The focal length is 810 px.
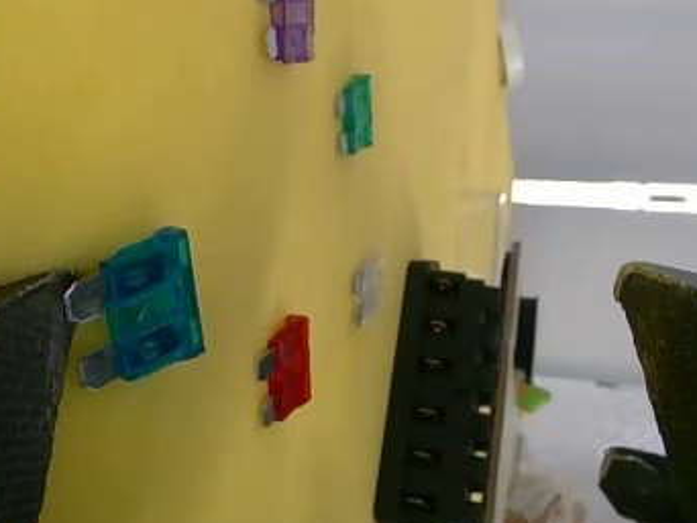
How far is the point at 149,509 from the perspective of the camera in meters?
0.110

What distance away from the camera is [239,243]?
13.4 cm

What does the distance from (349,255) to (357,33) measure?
0.057 metres

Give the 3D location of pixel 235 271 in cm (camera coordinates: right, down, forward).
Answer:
(-2.0, 0.2, 13.4)

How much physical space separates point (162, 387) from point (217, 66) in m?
0.050

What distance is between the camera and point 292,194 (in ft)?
0.522

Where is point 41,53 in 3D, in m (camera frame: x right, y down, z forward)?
(-0.033, -0.022, 0.080)

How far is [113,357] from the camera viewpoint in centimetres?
9.6

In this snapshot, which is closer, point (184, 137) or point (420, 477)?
point (184, 137)

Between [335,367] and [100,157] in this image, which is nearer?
[100,157]

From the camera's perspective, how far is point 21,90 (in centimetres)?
7.7

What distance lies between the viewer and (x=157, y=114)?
0.105 m

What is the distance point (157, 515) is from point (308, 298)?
0.233ft

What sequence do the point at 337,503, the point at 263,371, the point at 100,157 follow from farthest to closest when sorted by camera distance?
the point at 337,503 > the point at 263,371 > the point at 100,157

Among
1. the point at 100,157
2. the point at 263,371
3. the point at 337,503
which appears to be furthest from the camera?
the point at 337,503

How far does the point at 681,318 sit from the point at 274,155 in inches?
3.19

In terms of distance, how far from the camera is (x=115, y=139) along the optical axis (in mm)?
95

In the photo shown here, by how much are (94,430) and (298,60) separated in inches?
3.20

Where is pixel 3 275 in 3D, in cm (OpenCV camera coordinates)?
(-3.6, 0.1, 7.8)

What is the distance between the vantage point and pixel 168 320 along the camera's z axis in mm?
99

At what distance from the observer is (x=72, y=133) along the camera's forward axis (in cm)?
8.6

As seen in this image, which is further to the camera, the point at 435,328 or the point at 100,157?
the point at 435,328

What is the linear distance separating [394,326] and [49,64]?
0.658 ft
